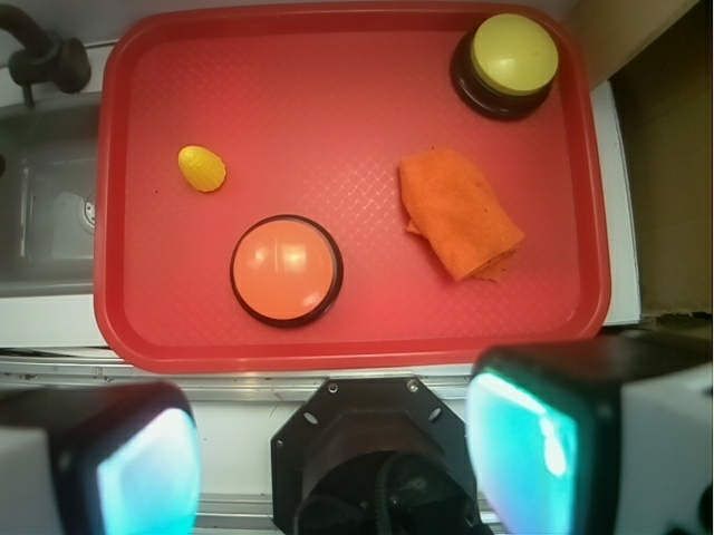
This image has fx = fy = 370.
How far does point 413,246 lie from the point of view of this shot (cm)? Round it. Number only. 30
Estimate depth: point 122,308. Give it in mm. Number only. 294
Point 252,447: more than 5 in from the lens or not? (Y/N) Y
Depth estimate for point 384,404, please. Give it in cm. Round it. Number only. 28
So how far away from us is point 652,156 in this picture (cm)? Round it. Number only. 31
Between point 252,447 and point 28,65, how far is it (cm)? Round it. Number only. 37
